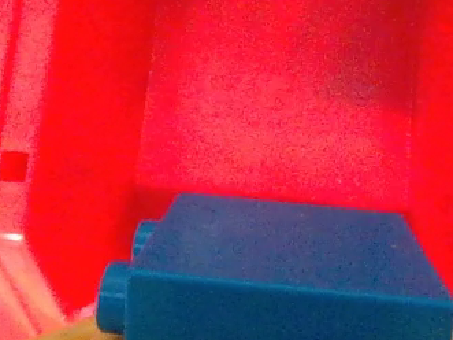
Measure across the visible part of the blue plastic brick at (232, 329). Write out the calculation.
True span ≈ 4.4 cm
Edge pixels: (103, 329), (452, 329)
Span in pixels = 452 - 103 = 349 px
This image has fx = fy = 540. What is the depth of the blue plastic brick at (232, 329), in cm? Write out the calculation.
Depth = focal length · true span / span in pixels = 540 · 4.4 / 349 = 6.8 cm
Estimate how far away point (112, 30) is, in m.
0.160
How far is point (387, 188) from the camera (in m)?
0.189
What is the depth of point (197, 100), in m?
0.197
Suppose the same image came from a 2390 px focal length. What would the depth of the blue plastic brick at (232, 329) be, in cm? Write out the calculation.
Depth = focal length · true span / span in pixels = 2390 · 4.4 / 349 = 30.1 cm
